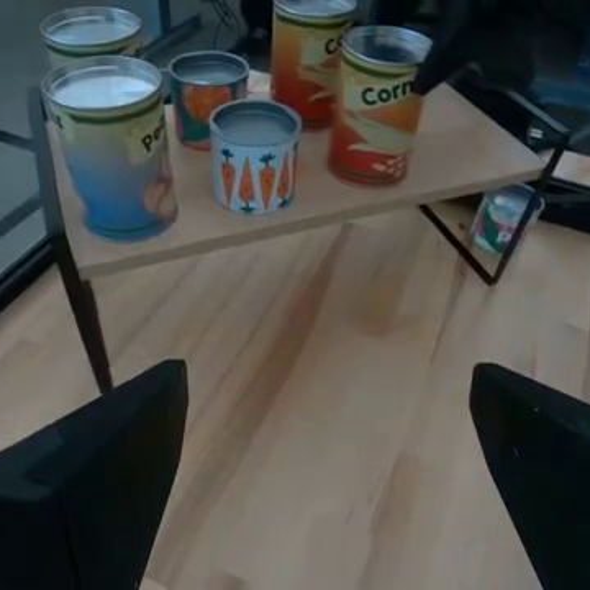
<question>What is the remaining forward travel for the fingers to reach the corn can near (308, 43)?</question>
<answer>The fingertips would draw even with the corn can near (308, 43) after a forward move of 14.4 inches.</answer>
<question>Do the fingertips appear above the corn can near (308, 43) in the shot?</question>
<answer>No.</answer>
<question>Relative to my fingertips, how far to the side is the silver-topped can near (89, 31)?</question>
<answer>Compared with the fingertips, the silver-topped can near (89, 31) sits off to the side by 5.9 inches to the left.</answer>
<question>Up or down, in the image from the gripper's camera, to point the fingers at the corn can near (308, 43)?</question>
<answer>For pointing at the corn can near (308, 43), the required shift in the wrist image is up.</answer>
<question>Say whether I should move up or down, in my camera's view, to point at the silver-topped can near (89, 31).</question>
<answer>In image space, the end effector points at the silver-topped can near (89, 31) after moving up.</answer>
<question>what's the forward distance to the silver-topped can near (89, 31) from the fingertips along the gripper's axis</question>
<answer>Only counting the approach direction, the silver-topped can near (89, 31) is forward of the fingertip plane by 12.1 inches.</answer>
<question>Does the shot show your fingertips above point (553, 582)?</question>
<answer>Yes.</answer>
